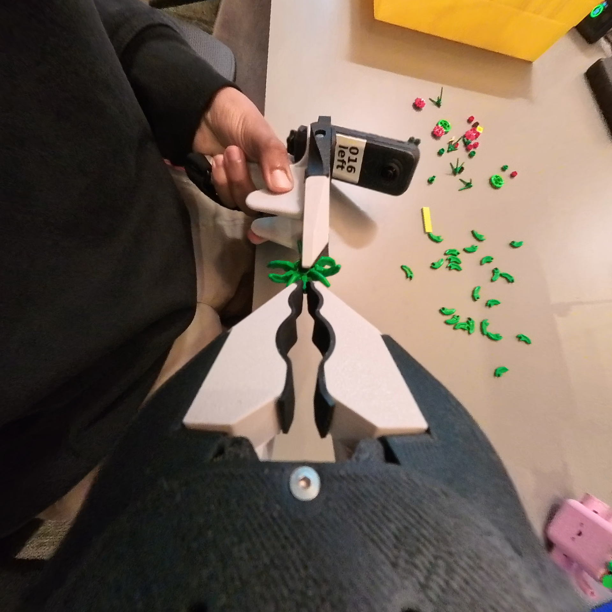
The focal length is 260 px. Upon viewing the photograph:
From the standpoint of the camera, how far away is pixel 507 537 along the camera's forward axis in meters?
0.05

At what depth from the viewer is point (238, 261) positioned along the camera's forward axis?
317mm

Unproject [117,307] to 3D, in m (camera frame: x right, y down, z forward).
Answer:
(-0.131, 0.001, 0.179)

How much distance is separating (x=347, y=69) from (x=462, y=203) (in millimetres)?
227

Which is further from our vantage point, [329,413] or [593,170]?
[593,170]

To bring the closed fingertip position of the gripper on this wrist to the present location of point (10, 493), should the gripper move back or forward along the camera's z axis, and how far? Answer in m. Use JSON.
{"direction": "forward", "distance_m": 0.030}

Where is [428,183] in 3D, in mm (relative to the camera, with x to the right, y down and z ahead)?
(153, -153, 320)

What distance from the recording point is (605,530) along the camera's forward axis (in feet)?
0.74

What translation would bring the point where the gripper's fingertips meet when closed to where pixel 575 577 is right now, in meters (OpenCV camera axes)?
(0.252, 0.268, 0.087)

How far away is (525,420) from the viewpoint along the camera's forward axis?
0.28m

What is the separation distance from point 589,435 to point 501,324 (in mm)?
159

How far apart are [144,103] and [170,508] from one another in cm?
30.0

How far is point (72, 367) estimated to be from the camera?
0.16m

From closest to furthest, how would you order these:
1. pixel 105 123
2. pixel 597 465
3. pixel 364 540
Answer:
pixel 364 540 → pixel 105 123 → pixel 597 465

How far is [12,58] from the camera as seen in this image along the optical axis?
11.9 centimetres

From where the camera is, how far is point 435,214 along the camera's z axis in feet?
1.03

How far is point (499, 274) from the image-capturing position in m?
0.31

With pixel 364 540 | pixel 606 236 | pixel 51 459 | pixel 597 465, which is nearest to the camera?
pixel 364 540

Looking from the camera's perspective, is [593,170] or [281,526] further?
[593,170]

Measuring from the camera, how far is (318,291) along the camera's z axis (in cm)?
12.0

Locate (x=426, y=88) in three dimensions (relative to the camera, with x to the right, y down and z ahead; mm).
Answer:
(162, -294, 347)

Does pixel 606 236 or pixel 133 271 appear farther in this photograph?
pixel 606 236

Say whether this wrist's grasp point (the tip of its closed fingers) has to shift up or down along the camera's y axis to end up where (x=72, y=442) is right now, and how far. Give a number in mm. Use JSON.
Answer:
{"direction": "down", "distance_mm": 120}

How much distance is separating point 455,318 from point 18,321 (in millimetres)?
350

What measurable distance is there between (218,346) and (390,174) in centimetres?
23.7

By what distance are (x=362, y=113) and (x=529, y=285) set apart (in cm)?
29.8

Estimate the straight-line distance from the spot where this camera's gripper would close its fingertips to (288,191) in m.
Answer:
0.07
